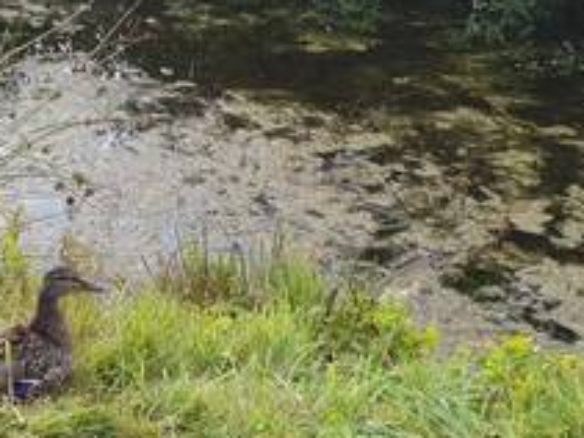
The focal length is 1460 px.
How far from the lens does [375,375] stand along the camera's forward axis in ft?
14.5

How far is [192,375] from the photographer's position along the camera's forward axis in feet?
14.2

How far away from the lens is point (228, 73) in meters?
8.65

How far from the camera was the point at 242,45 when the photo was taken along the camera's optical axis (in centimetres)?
923

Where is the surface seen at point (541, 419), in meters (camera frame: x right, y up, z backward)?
(0.69, -0.56, -4.18)

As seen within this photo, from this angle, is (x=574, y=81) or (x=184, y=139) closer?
(x=184, y=139)

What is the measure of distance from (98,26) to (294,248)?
12.2ft

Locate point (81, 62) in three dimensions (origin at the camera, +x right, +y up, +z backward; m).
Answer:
(-1.24, 0.93, -8.56)

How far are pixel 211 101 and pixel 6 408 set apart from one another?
175 inches

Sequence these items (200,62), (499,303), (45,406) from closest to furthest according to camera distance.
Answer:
(45,406) < (499,303) < (200,62)

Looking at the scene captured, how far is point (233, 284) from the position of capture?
5.41 meters

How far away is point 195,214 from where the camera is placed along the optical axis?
653cm

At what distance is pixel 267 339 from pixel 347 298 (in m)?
0.72

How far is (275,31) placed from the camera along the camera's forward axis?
9.58 metres

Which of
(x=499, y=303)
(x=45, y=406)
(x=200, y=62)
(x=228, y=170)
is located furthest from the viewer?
(x=200, y=62)

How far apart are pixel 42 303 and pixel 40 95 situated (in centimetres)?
384

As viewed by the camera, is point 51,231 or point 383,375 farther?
point 51,231

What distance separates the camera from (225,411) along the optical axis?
394 cm

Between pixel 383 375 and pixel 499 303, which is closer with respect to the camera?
pixel 383 375

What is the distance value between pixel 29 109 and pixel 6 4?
2168 millimetres

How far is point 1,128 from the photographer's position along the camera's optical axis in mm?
7152

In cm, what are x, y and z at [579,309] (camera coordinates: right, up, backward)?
(112, -35, -587)

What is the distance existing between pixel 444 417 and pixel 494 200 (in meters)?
2.93
